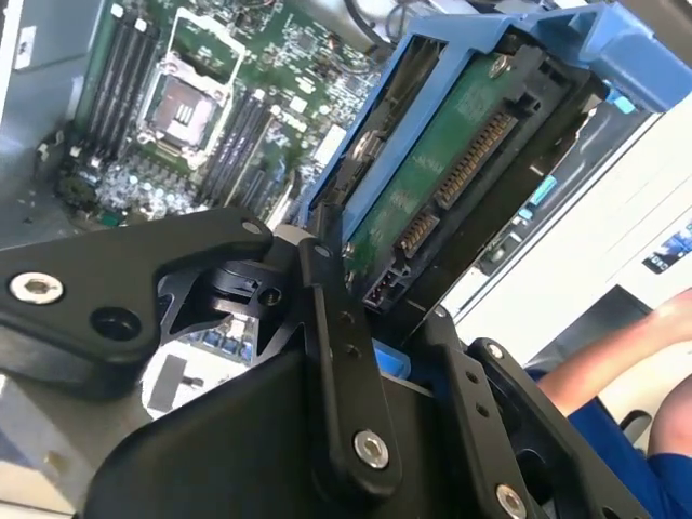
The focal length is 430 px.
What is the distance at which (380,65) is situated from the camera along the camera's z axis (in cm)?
43.0

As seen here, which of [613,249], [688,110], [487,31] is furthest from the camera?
[613,249]

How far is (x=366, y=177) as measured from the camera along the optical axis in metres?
0.149

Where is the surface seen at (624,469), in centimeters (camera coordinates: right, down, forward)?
(60.8, 46.1, 91.9)

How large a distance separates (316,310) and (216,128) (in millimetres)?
412

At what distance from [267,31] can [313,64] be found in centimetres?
5.2

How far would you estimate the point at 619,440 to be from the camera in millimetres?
978

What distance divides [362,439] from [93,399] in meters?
0.042

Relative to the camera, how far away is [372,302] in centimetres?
12.0

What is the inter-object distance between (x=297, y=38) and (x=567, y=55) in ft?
1.233

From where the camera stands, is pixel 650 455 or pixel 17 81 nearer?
pixel 17 81

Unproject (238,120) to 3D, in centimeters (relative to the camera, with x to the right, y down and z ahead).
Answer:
(-11.1, -14.4, 44.9)

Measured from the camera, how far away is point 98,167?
1.541 ft

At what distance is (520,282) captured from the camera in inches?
24.34

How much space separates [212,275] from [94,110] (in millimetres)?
435

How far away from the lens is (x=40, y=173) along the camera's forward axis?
0.424 metres

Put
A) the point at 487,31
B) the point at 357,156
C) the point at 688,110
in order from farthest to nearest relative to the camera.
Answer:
the point at 688,110 > the point at 357,156 > the point at 487,31

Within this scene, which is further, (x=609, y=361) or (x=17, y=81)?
(x=609, y=361)

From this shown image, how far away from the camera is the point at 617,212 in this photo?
0.564 m

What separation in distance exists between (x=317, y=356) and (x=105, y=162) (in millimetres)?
481

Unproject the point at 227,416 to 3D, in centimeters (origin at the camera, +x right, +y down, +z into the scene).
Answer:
(-1.8, 2.5, 6.7)

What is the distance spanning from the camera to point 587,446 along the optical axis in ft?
0.309
